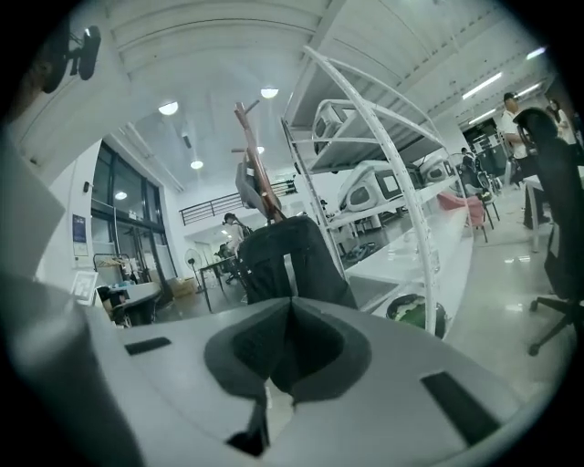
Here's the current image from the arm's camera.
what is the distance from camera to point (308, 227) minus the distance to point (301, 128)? -624 mm
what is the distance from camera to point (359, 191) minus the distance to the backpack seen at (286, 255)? 196 mm
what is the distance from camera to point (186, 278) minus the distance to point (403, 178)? 3635 mm
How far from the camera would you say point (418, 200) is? 359 mm
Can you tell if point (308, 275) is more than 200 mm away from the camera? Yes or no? yes
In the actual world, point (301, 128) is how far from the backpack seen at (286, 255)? 1082 mm
